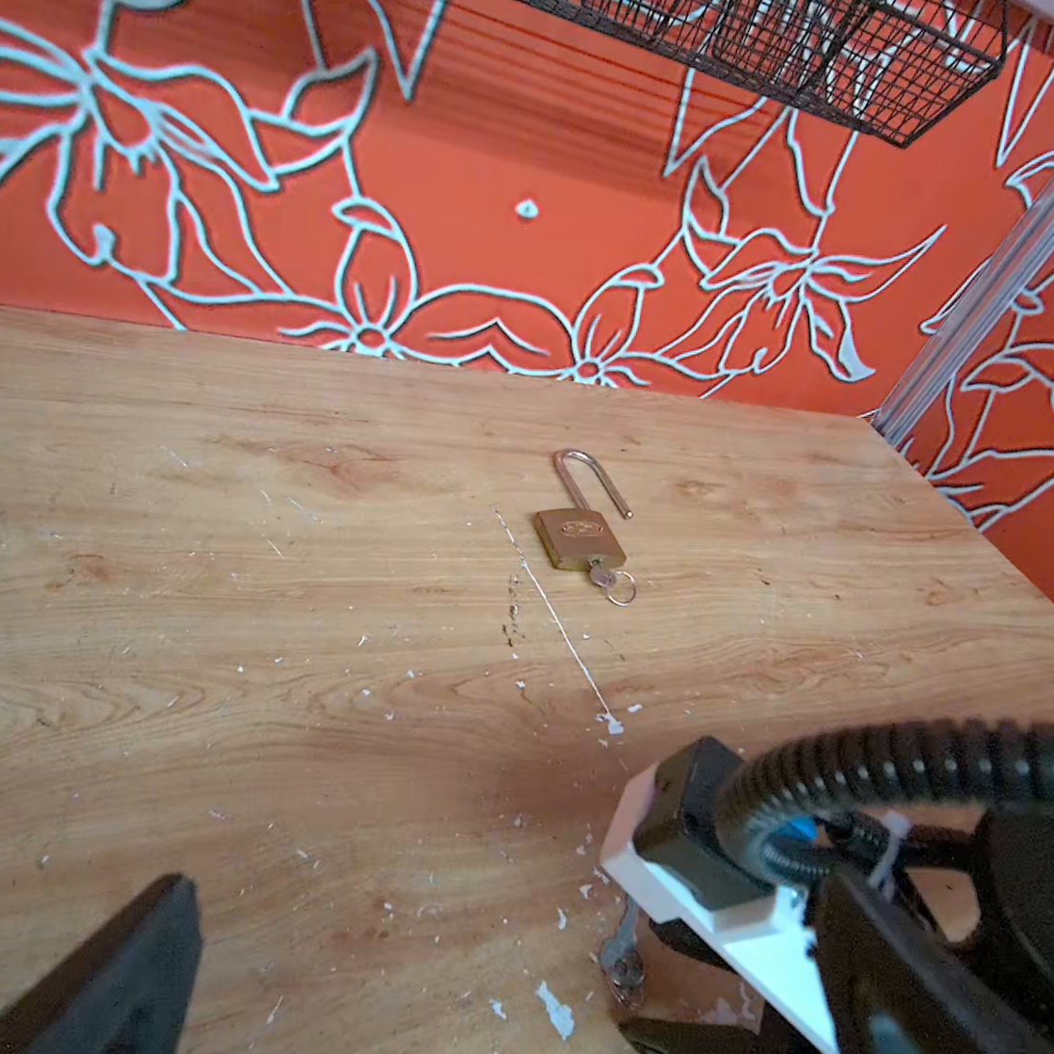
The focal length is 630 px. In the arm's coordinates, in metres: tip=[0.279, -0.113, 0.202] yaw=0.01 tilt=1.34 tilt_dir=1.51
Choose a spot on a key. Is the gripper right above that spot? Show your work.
Key: pixel (624, 963)
Going straight down, the gripper lands: below the image
Gap right in the image ≈ 0.115 m
Gap up in the image ≈ 0.061 m
Image right, in the arm's axes = (cos(yaw), sin(yaw)) = (cos(0.01), sin(0.01)) = (1.000, 0.010)
Image up, in the arm's axes = (-sin(yaw), cos(yaw)) = (-0.010, 1.000)
Move = gap right × image right + gap up × image up = 0.115 × (1.000, 0.010) + 0.061 × (-0.010, 1.000) = (0.114, 0.062) m
New position = tip + move = (0.279, -0.113) + (0.114, 0.062) = (0.393, -0.051) m
Length of the move = √(0.114² + 0.062²) = 0.130 m
Lined up (within 0.02 m)? 0.130 ≥ 0.02, so no
